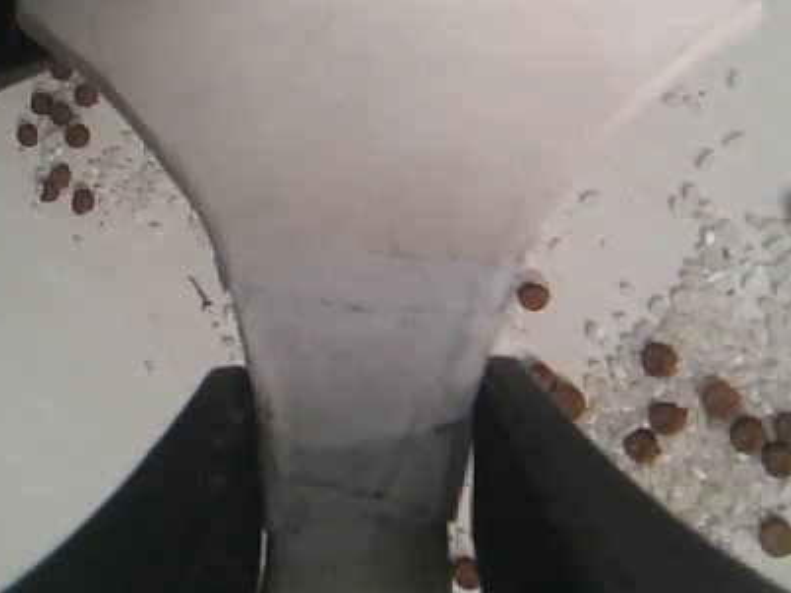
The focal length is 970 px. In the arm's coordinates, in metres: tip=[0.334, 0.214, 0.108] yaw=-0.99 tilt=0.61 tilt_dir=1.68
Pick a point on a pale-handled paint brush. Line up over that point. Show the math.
Pale-handled paint brush: pixel (392, 127)
Spot straight below the gripper: (633, 270)
Gap right in the picture ~ 0.014 m, after correcting for the viewing angle (in raw pixels, the point is left of the landing spot)
Gap up in the picture ~ 0.040 m
Picture right, in the arm's axes = (cos(yaw), sin(yaw)) = (cos(-0.99), sin(-0.99)) = (0.549, -0.836)
Picture up, in the arm's axes = (-sin(yaw), cos(yaw)) = (0.836, 0.549)
Move = gap right * picture right + gap up * picture up = 0.014 * (0.549, -0.836) + 0.040 * (0.836, 0.549) = (0.041, 0.010) m
Goal = tip + move = (0.334, 0.214) + (0.041, 0.010) = (0.375, 0.224) m
Length of the move = sqrt(0.041**2 + 0.010**2) = 0.042 m
Already lined up (within 0.02 m)? 0.042 >= 0.02, so no
